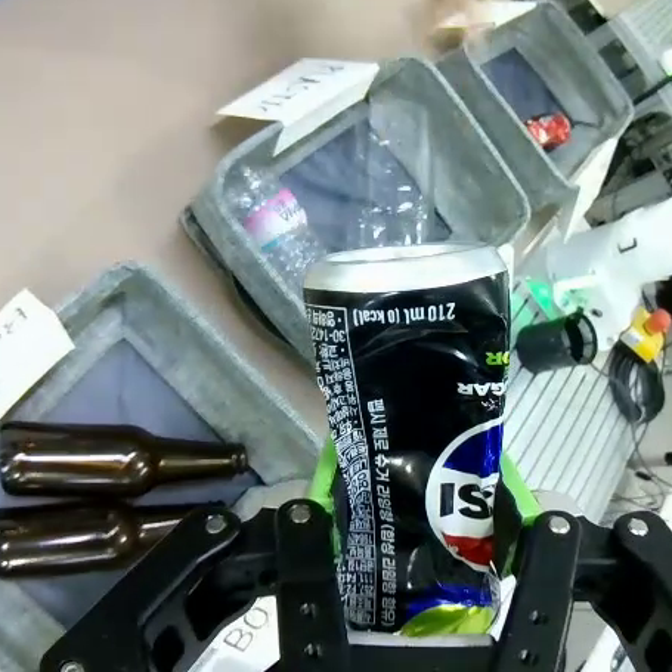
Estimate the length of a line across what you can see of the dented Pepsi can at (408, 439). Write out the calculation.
True size ≈ 3.9 cm
Edges: (334, 439), (502, 439)
Size in pixels = 502 − 334 = 168 px
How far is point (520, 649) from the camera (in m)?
0.07
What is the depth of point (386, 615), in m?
0.13
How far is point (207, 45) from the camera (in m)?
0.50
